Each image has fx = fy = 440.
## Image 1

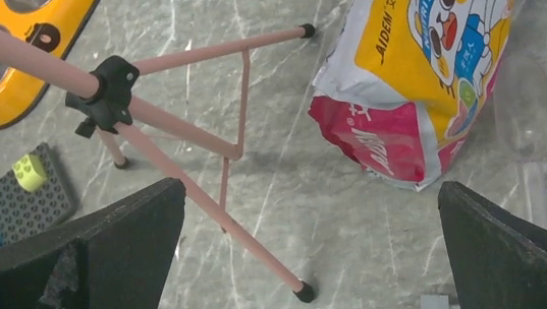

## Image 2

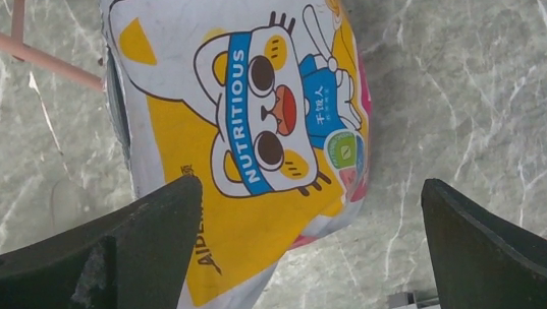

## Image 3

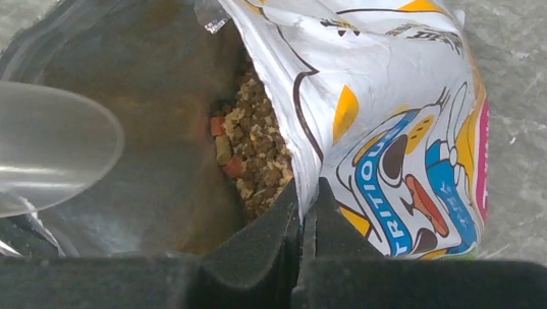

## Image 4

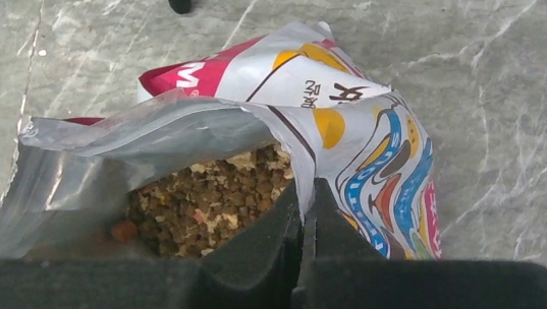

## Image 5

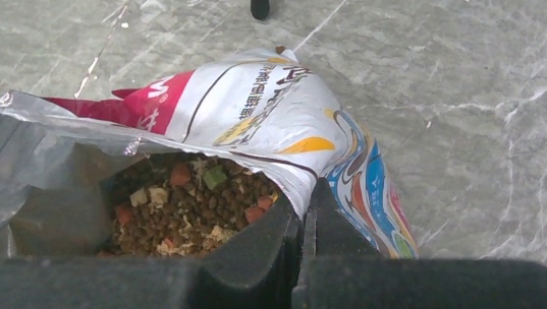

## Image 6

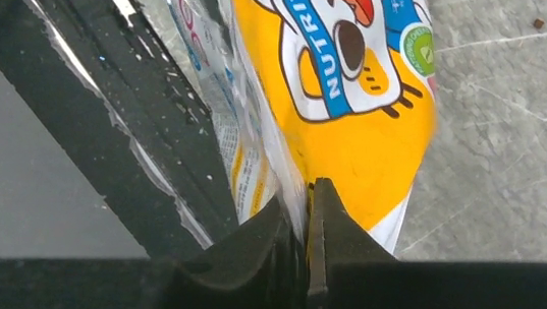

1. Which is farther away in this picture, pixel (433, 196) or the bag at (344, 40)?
Pixel (433, 196)
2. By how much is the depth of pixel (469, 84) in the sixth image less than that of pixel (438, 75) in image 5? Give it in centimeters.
6.8 cm
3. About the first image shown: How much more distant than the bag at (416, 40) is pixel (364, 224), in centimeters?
21.7 cm
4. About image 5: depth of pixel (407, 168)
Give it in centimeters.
43.8 cm
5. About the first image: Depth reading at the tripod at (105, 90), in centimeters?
35.9 cm
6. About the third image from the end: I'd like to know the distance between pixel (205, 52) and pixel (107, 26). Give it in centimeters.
9.5 cm
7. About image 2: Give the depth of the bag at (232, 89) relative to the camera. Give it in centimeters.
25.9 cm
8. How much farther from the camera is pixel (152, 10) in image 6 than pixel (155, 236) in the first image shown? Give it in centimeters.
24.1 cm
